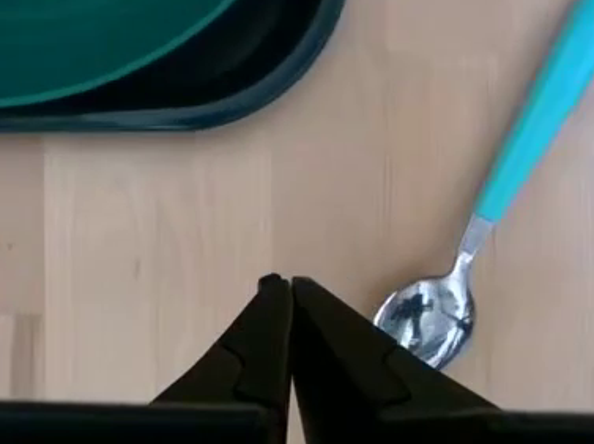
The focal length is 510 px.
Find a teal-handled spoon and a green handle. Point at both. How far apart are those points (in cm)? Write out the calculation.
Teal-handled spoon: at (426, 315), depth ~ 20.7 cm
Green handle: at (593, 24), depth ~ 20.3 cm
Gap in the image plane ~ 13.5 cm
Depth gap = 20.7 - 20.3 = 0.4 cm
Total distance = sqrt(gap in the image plane**2 + depth gap**2) = sqrt(13.5**2 + 0.4**2) = 13.5 cm
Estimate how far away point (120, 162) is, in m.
0.21
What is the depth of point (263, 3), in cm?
20.0
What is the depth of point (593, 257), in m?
0.21
